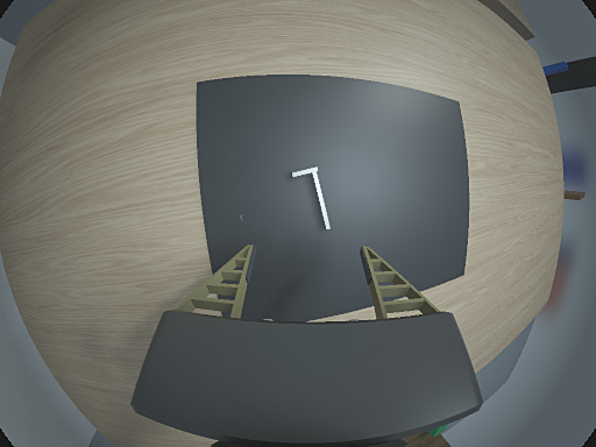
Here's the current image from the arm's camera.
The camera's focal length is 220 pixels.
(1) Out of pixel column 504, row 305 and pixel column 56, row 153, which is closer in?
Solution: pixel column 56, row 153
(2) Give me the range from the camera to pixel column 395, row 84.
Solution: 17.6 cm
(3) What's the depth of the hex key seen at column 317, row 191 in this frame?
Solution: 16.9 cm
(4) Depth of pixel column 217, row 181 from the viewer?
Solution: 15.9 cm
